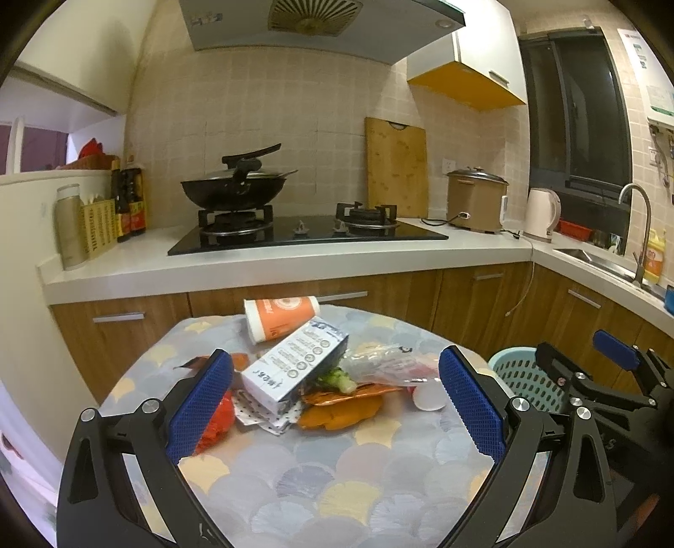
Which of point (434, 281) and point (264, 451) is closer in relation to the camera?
point (264, 451)

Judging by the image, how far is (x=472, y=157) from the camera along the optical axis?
1.183 meters

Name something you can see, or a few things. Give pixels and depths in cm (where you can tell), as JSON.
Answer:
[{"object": "rice cooker", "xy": [476, 200], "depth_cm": 85.2}, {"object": "clear plastic bag", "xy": [386, 364]}, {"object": "white counter", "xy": [274, 263], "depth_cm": 46.0}, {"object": "wok", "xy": [234, 189], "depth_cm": 55.1}, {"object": "round table", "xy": [337, 484], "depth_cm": 18.9}, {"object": "white carton", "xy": [294, 364], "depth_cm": 27.0}]

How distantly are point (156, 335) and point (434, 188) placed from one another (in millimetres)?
1269

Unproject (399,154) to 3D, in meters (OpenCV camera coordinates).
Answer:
(0.279, -0.554, 1.026)

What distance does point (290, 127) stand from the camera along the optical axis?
2.899ft

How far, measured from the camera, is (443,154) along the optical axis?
1.124 m

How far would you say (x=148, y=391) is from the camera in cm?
25.4

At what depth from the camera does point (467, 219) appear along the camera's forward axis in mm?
888

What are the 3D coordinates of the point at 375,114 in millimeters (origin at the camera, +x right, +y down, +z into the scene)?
(171, -721, 962)

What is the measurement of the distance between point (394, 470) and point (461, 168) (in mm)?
1399

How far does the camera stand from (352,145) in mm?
986

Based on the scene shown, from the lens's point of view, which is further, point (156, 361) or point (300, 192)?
point (300, 192)

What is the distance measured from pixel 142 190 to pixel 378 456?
1.018 meters

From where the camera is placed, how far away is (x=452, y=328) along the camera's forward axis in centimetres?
72.1

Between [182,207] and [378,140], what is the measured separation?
2.778 feet

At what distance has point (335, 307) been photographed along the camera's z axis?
50.6 cm

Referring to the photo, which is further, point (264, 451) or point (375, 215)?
point (375, 215)
